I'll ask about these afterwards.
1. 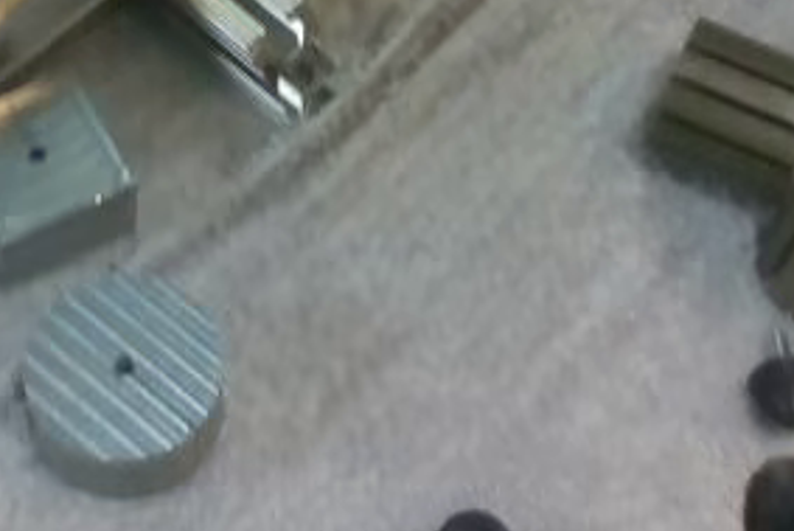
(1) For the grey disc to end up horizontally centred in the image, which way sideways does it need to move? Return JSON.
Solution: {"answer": "right"}
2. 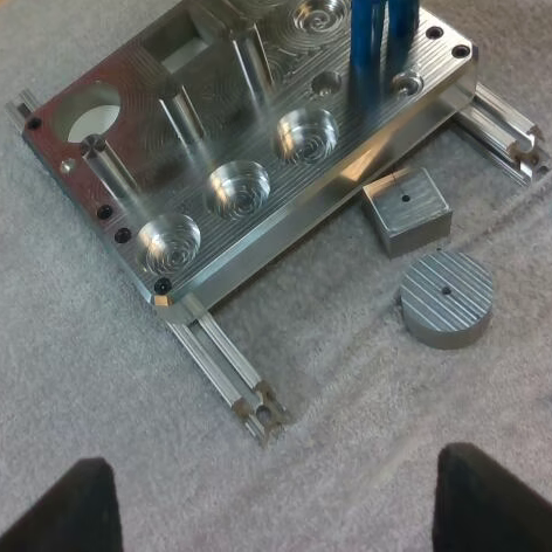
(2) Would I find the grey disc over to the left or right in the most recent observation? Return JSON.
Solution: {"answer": "right"}
